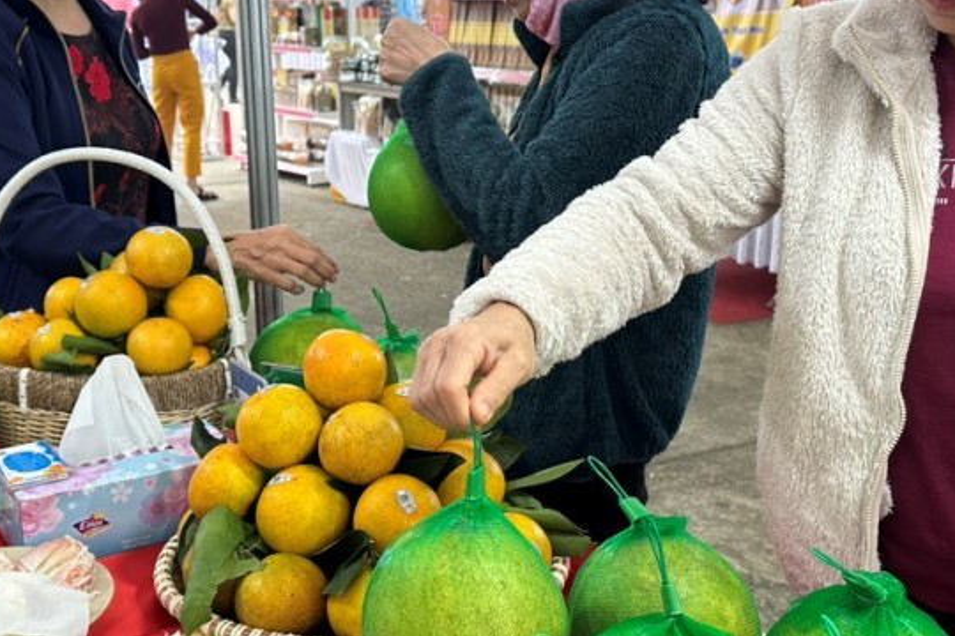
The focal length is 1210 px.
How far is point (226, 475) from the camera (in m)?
1.300
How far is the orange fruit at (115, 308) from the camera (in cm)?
170.7
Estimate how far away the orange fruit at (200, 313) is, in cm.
175.2
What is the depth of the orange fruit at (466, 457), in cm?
129.7
